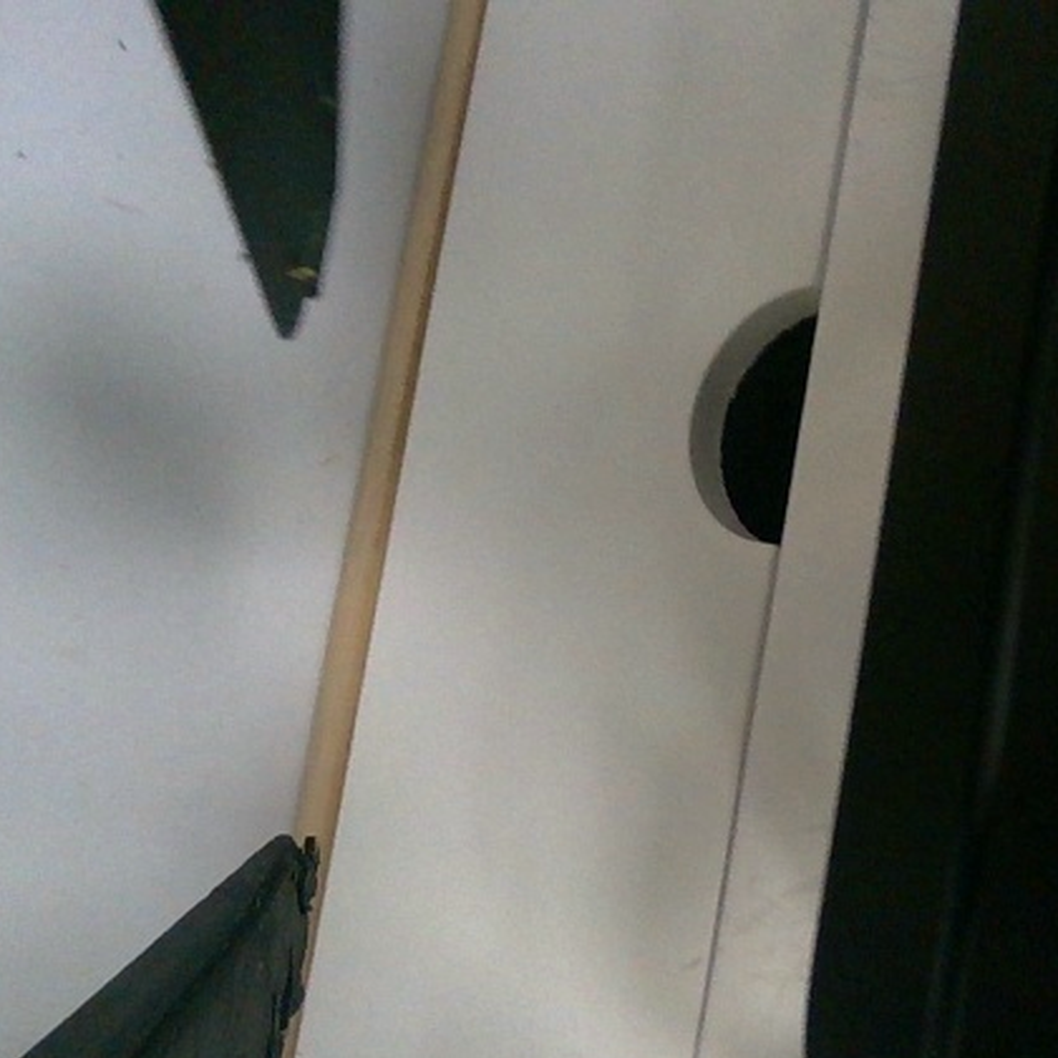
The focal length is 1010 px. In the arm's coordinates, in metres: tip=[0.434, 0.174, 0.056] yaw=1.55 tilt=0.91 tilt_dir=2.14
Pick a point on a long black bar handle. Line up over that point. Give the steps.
Long black bar handle: pixel (1026, 633)
Where the gripper would land: (99, 683)
Error right in the image: about 0.021 m
Error up in the image: about 0.022 m
Image right, in the arm's axes = (cos(yaw), sin(yaw)) = (cos(1.55), sin(1.55)) = (0.021, 1.000)
Image up, in the arm's axes = (-sin(yaw), cos(yaw)) = (-1.000, 0.021)
Move = error right * image right + error up * image up = 0.021 * (0.021, 1.000) + 0.022 * (-1.000, 0.021) = (-0.022, 0.021) m
Goal = tip + move = (0.434, 0.174) + (-0.022, 0.021) = (0.412, 0.195) m
Distance to move = sqrt((-0.022)^2 + 0.021^2) = 0.030 m
Already lined up (within 0.02 m)? 0.030 >= 0.02, so no
